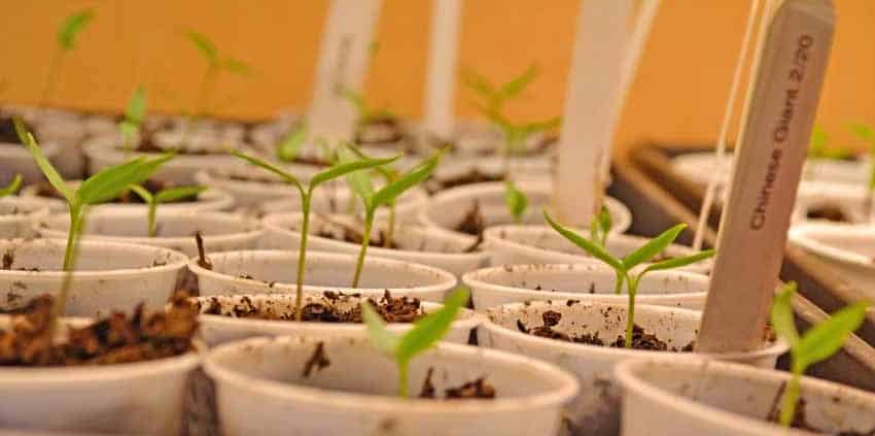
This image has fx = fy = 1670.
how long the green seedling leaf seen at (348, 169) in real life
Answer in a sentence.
Measured end to end, the green seedling leaf seen at (348, 169) is approximately 0.022 m.

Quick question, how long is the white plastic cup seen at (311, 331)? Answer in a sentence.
Tip to tip, the white plastic cup seen at (311, 331) measures about 0.067 m.

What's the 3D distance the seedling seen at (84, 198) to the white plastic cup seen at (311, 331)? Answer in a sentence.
The distance from the seedling seen at (84, 198) to the white plastic cup seen at (311, 331) is 0.064 m.

